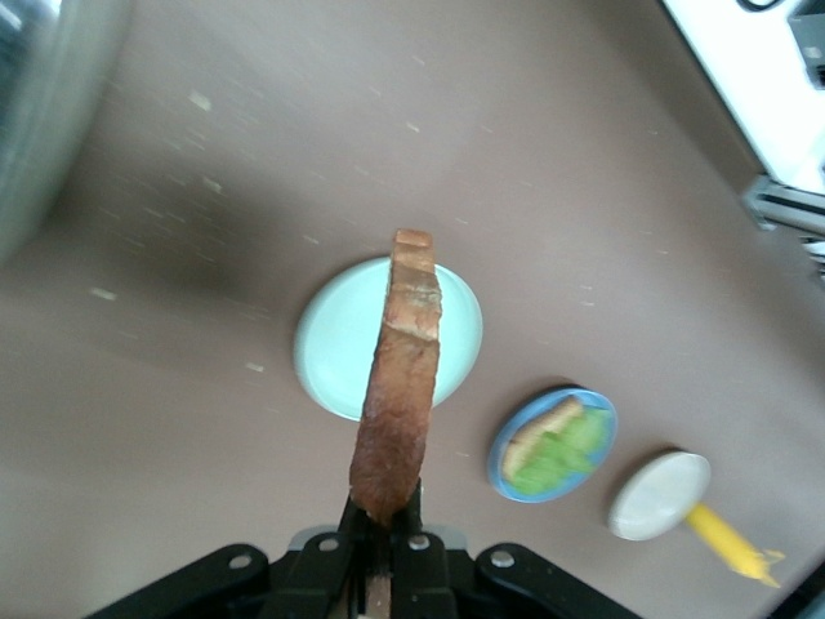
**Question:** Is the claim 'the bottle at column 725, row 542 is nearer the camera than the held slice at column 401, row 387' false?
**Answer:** yes

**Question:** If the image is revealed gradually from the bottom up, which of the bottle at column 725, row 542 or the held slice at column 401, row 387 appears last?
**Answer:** the held slice

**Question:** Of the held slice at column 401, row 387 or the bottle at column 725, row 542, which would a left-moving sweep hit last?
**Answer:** the held slice

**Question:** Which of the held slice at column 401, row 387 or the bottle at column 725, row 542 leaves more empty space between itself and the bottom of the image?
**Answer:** the held slice

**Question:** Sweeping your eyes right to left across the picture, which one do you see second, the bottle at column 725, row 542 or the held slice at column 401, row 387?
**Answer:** the held slice

